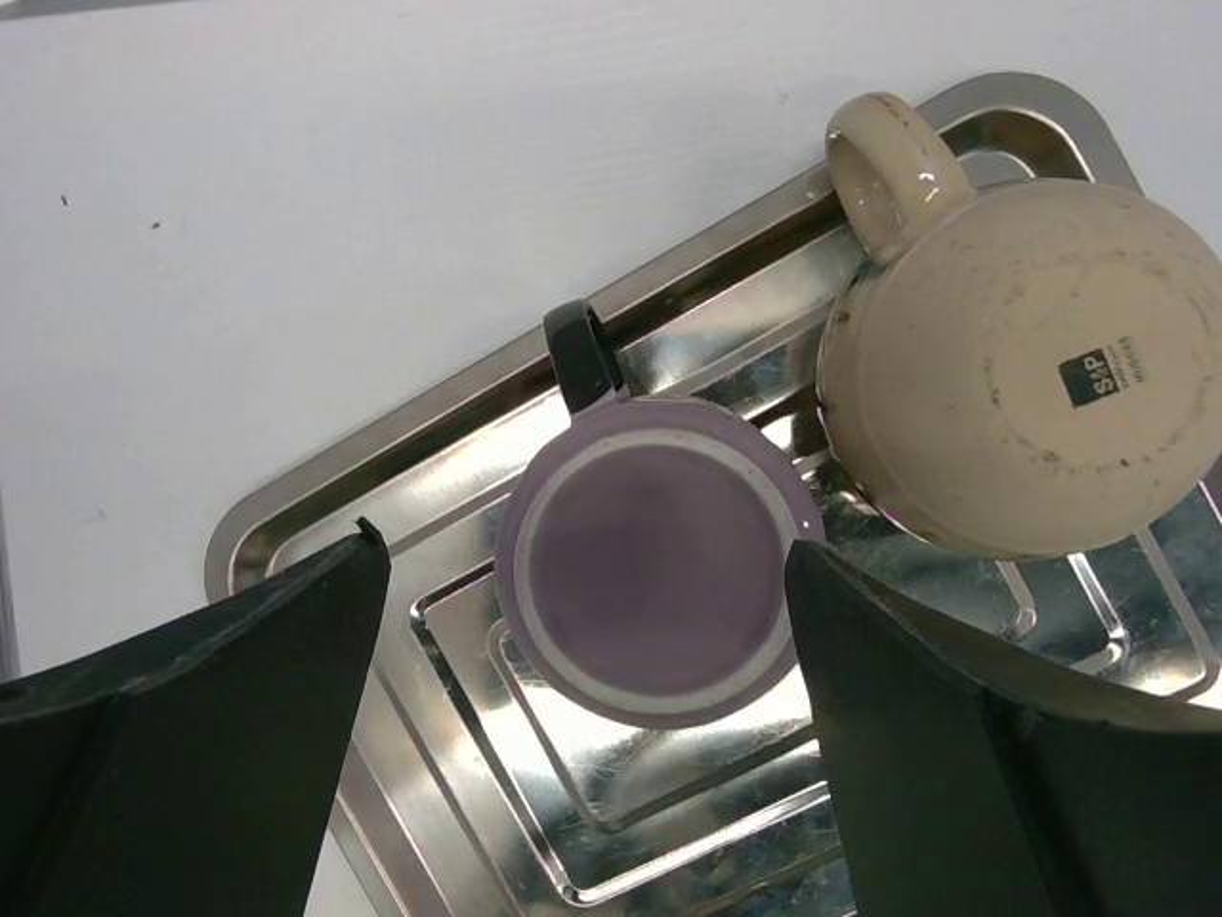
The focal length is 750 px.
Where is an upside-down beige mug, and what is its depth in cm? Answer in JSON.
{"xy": [1022, 363], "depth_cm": 16.4}
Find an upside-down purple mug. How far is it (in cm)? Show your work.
Pixel: (659, 558)
Endpoints: (619, 720), (691, 398)
Apparent size = √((691 - 619)² + (720 - 398)²) = 330 px
Actual size ≈ 8.0 cm
Distance = focal length · actual size / apparent size = 750 · 8.0 / 330 = 18.2 cm
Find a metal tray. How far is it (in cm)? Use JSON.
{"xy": [382, 516], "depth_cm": 27.7}
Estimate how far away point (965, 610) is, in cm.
25.7
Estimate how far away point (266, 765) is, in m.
0.101
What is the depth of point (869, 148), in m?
0.193
